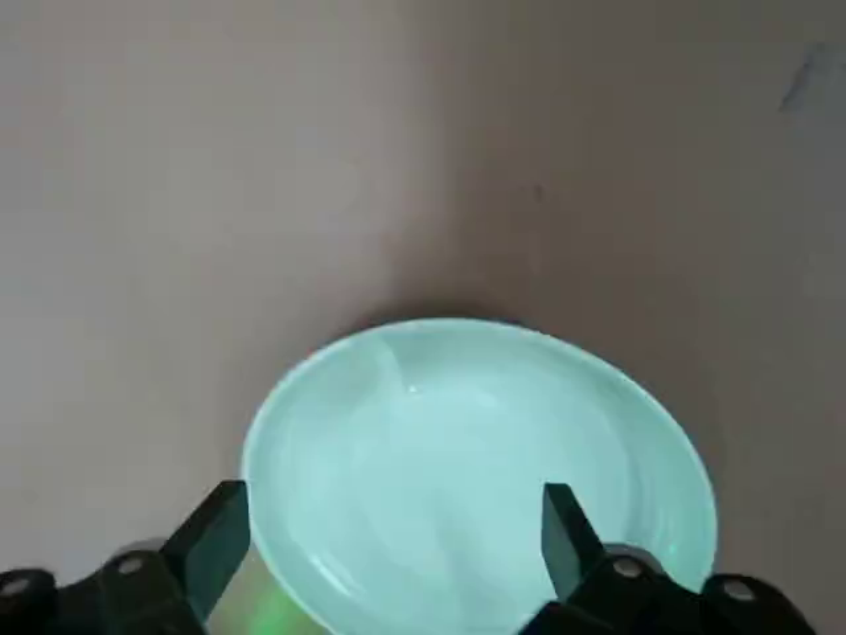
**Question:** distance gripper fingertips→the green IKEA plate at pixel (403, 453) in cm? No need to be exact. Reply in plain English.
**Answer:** Distance from the fingertips to the green IKEA plate: 8 cm.

